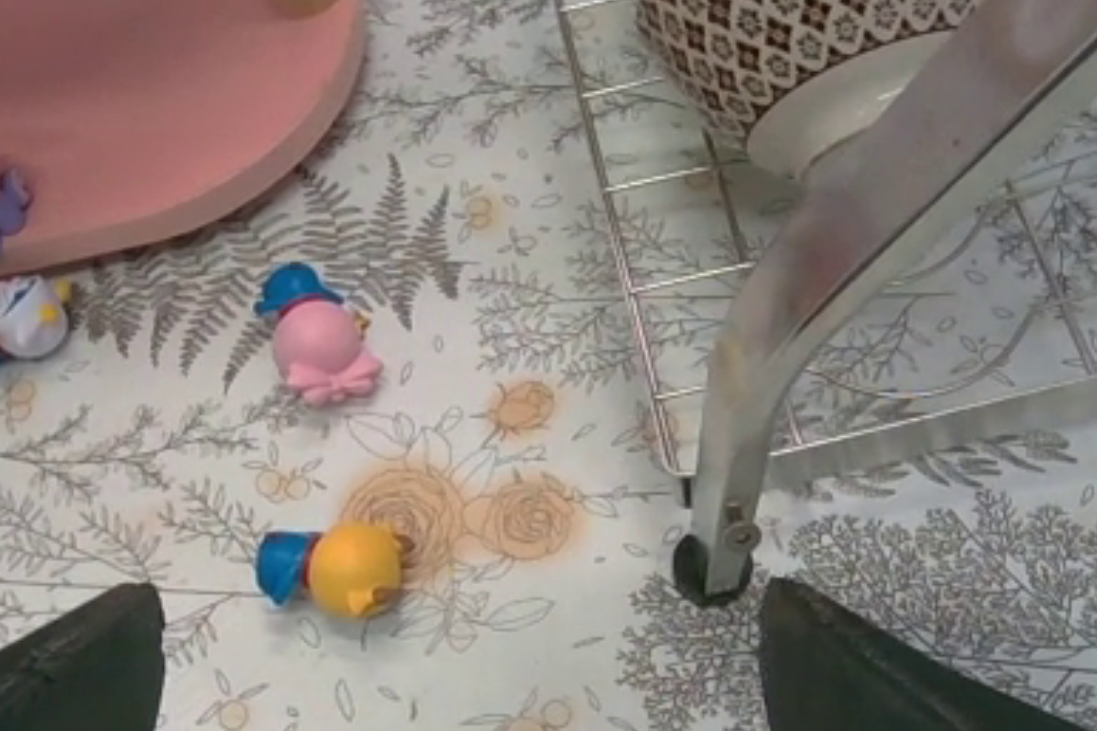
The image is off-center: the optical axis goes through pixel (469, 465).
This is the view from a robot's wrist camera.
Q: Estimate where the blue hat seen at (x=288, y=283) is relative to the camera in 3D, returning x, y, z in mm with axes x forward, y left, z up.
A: (375, 61, 61)
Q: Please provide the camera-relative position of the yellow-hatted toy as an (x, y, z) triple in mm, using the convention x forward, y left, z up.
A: (324, 34, -30)
